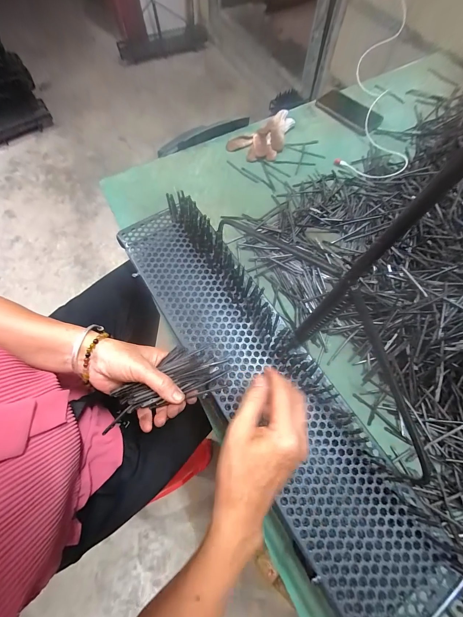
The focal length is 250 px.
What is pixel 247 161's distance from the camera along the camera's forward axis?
1.960ft

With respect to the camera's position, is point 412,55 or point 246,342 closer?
point 246,342

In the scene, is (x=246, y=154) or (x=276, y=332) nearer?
(x=276, y=332)

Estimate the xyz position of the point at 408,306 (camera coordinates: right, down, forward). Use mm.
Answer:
(274, -3, 390)

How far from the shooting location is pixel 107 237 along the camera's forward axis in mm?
1330

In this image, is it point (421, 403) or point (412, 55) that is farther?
point (412, 55)

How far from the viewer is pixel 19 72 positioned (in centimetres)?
161.4

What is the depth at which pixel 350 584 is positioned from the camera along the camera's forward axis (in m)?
0.25

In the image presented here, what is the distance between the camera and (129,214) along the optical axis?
1.771 feet

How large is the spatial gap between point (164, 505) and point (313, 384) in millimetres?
828

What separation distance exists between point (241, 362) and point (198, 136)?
1.882 ft

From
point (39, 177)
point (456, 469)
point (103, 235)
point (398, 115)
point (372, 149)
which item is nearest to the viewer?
point (456, 469)

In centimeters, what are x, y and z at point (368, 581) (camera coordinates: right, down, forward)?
(14.0, 28.0, 25.4)

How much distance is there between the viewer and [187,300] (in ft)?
1.22

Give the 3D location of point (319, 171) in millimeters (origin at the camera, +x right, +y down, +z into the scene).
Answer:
(204, -316, 587)

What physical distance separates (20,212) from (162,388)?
1.71 meters

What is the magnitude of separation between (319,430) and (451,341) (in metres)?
0.24

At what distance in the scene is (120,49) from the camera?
1891 millimetres

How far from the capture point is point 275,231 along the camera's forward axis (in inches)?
19.94

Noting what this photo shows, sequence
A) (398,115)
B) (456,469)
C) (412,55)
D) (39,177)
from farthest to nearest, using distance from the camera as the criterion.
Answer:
1. (39,177)
2. (412,55)
3. (398,115)
4. (456,469)

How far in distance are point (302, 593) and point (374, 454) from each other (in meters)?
0.20

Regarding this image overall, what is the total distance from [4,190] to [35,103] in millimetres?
647

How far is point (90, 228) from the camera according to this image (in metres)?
1.34
